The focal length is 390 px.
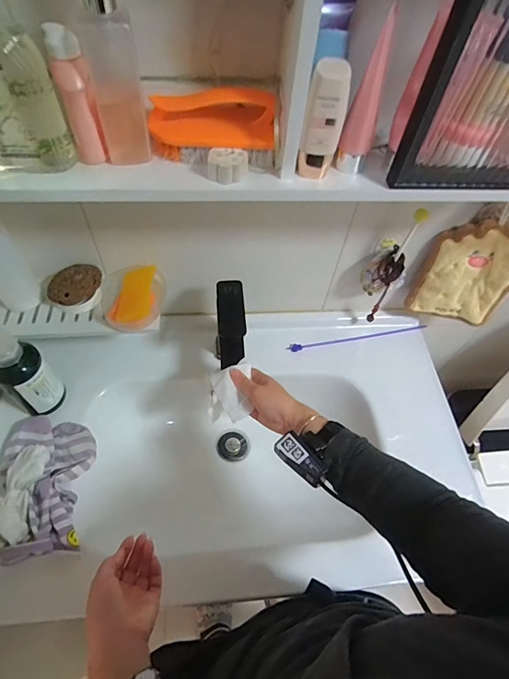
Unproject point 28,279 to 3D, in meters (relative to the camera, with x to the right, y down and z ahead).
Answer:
(-0.351, -0.094, 0.604)

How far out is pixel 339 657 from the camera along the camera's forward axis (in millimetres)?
227

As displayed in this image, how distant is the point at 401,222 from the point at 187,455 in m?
0.57

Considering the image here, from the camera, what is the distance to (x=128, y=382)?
756 millimetres

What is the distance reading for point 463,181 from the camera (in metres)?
0.43

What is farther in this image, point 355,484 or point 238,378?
point 238,378

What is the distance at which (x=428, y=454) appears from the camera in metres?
0.67

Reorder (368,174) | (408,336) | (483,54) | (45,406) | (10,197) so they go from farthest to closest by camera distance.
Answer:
(408,336) → (45,406) → (368,174) → (10,197) → (483,54)

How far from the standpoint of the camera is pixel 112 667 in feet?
1.19

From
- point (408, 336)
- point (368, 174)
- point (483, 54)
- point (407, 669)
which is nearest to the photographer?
point (407, 669)

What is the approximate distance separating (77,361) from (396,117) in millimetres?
627

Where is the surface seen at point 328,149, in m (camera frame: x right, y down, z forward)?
(0.078, -0.199, 0.409)

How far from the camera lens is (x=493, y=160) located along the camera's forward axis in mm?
426

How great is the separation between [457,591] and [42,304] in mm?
657

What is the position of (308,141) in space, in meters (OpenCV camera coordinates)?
(0.055, -0.202, 0.398)

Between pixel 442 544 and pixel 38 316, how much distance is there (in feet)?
2.03

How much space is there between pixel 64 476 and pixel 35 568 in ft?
0.39

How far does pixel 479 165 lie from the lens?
425mm

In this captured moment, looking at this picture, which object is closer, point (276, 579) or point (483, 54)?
point (483, 54)

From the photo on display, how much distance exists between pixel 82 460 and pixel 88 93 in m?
0.49

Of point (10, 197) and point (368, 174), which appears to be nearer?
point (10, 197)

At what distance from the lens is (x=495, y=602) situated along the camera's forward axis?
32.2 cm

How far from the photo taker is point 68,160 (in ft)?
1.32
